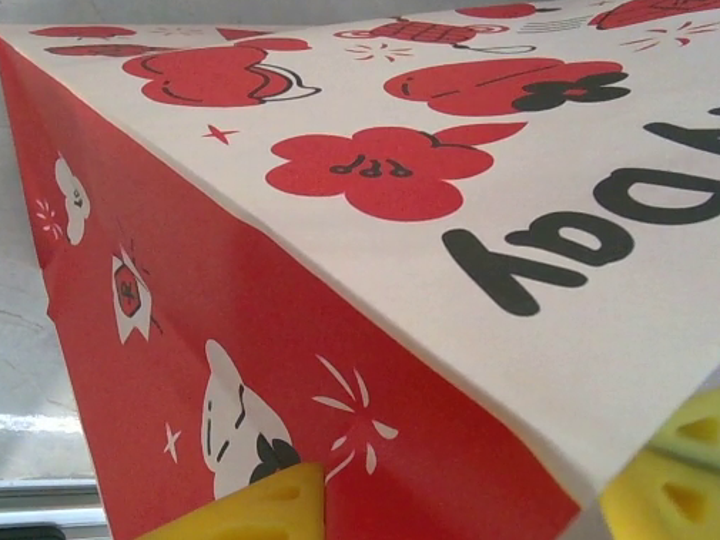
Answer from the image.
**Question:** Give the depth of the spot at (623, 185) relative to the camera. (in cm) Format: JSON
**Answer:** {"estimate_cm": 9.5}

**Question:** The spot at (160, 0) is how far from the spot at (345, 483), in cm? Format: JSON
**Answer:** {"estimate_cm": 27.8}

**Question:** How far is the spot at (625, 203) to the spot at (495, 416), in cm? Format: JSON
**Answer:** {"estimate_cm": 5.0}

